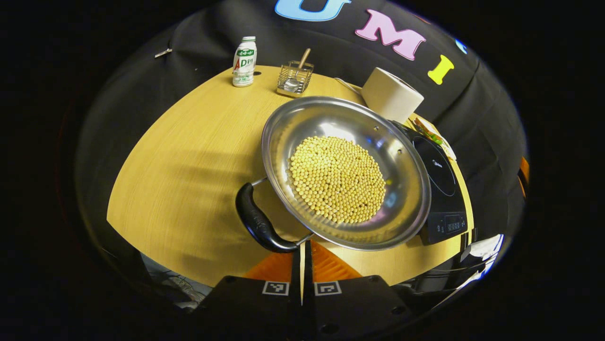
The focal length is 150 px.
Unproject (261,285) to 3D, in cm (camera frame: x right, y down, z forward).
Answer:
(-2.4, 6.8, 5.9)

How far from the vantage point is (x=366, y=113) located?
25.9 cm

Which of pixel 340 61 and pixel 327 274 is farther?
pixel 340 61

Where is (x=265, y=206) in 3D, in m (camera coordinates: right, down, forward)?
(-0.051, 0.047, 0.189)

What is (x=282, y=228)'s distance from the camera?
0.178 metres

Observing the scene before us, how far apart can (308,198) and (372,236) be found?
10.1 cm

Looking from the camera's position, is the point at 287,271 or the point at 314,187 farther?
the point at 314,187

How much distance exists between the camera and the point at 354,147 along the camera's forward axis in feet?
0.890

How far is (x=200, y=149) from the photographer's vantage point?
8.20 inches

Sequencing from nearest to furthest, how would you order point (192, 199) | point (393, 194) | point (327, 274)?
point (327, 274), point (192, 199), point (393, 194)

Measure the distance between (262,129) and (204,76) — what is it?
2.273 ft

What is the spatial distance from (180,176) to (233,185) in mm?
94

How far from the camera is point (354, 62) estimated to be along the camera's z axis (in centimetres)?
53.2

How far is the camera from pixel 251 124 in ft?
0.886

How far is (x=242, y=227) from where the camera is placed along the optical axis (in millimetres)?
166

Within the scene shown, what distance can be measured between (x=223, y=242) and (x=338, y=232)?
0.454 ft

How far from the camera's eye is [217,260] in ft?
0.428
